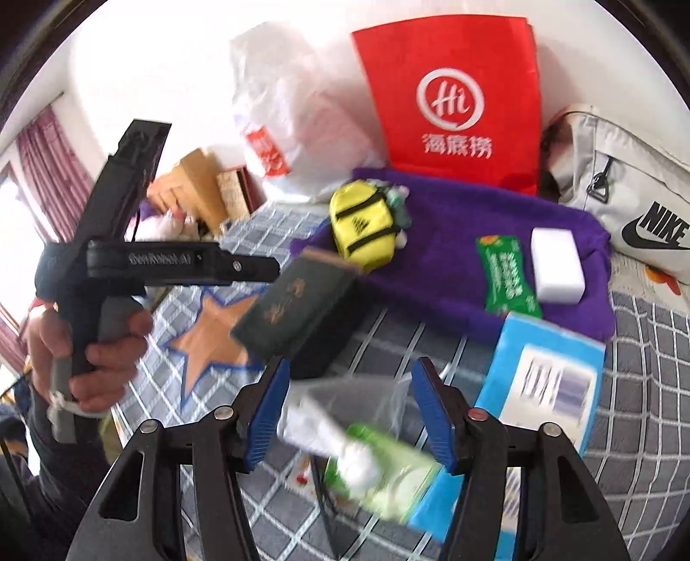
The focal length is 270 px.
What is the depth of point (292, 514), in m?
0.161
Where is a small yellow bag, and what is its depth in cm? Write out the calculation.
Pixel: (362, 229)
Endpoints: (335, 239), (391, 213)
Size in the image = √((391 - 335)² + (239 - 213)²) = 62 px
True size ≈ 7.1 cm
Depth = focal length · true size / size in the image = 270 · 7.1 / 62 = 30.9 cm
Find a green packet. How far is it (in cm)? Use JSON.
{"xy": [507, 276], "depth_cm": 24.2}
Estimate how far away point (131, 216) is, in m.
0.116
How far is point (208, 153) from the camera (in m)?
0.772
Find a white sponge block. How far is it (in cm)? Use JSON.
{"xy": [556, 266], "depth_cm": 20.0}
